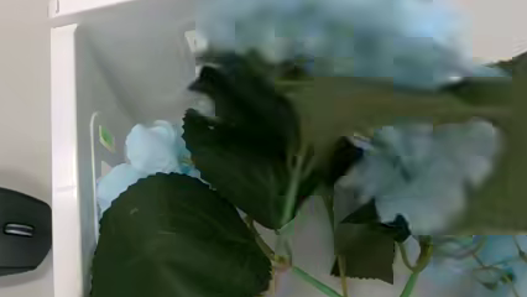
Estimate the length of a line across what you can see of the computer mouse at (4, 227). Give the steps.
Real span ~ 6.5 cm
Edge pixels: (4, 188), (4, 275)
Span in the image = 275 - 188 = 87 px
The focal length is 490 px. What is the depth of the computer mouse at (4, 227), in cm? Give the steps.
Depth = focal length * real span / span in the image = 490 * 6.5 / 87 = 36.6 cm
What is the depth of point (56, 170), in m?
0.277
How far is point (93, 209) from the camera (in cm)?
28.5
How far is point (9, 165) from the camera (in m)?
0.406
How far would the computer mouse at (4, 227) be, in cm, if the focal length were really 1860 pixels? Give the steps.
Depth = focal length * real span / span in the image = 1860 * 6.5 / 87 = 139.0 cm
